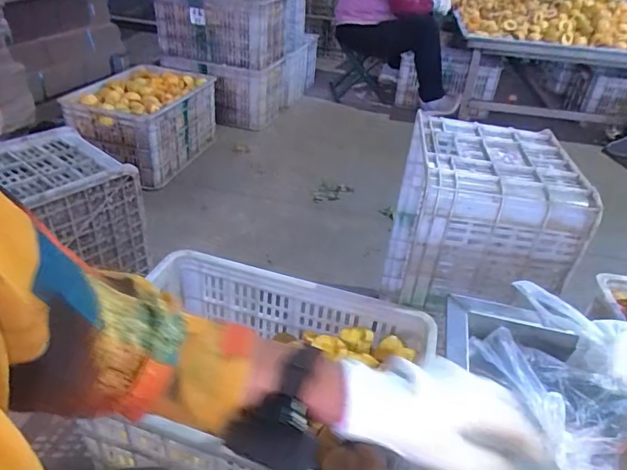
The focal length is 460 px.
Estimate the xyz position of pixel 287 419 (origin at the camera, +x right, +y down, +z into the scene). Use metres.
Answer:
(-0.019, 0.131, 0.324)

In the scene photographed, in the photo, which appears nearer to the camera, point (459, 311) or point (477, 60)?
point (459, 311)

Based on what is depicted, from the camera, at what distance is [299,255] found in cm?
146.3

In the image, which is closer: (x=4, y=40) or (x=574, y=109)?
(x=4, y=40)

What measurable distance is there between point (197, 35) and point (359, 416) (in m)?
2.088

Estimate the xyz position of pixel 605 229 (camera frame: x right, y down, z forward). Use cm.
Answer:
(94.4, -1.7, 147.6)

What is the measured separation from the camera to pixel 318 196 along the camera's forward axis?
5.414 ft

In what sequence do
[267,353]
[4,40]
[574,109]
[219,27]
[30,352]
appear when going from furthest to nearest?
[574,109] → [219,27] → [4,40] → [267,353] → [30,352]

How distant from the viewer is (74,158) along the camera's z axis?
42.28 inches

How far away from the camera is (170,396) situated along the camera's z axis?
0.351 metres

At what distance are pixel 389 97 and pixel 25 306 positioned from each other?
8.175 ft

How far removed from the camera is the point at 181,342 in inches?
13.83

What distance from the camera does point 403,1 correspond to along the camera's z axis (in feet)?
7.337

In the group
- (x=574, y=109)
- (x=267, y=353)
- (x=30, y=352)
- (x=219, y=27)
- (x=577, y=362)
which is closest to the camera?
(x=30, y=352)

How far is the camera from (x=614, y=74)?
201.3cm

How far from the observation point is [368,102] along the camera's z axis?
261.9 centimetres

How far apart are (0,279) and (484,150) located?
786 mm

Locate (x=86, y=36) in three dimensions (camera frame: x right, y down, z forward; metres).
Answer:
(-0.951, -0.833, 1.916)

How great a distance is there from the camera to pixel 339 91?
9.174ft

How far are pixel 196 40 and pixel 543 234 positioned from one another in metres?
1.841

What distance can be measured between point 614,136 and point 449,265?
180.7 cm

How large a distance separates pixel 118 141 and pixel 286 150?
71.4 cm

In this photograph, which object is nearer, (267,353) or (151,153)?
(267,353)
